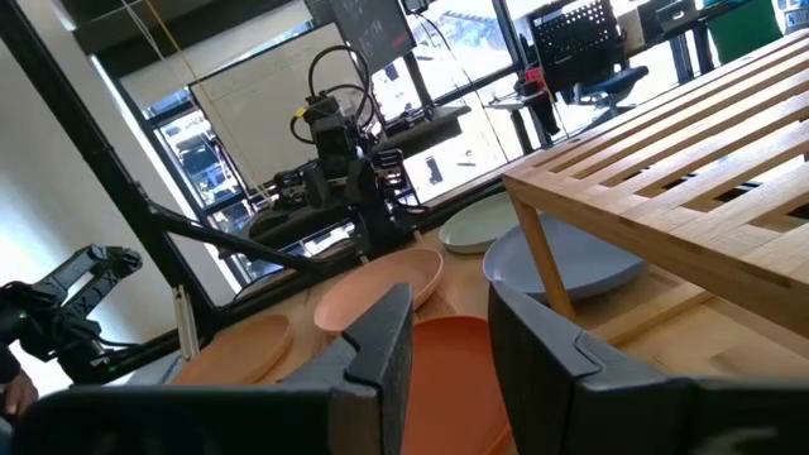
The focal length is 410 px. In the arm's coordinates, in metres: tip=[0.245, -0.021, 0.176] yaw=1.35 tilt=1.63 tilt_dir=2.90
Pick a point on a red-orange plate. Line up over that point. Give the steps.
Red-orange plate: pixel (456, 424)
Going straight down, the gripper lands at: (488, 382)
Gap right in the picture ~ -0.053 m
Gap up in the picture ~ 0.169 m, ignoring height (the point only appears below the landing spot because of the viewpoint)
Picture right, in the arm's axes = (cos(yaw), sin(yaw)) = (cos(1.35), sin(1.35)) = (0.219, 0.976)
Picture up, in the arm's axes = (-sin(yaw), cos(yaw)) = (-0.976, 0.219)
Move = gap right * picture right + gap up * picture up = -0.053 * (0.219, 0.976) + 0.169 * (-0.976, 0.219) = (-0.177, -0.015) m
New position = tip + move = (0.245, -0.021) + (-0.177, -0.015) = (0.068, -0.036) m
Length of the move = sqrt((-0.177)**2 + (-0.015)**2) = 0.178 m
Already lined up (within 0.02 m)? 0.178 >= 0.02, so no
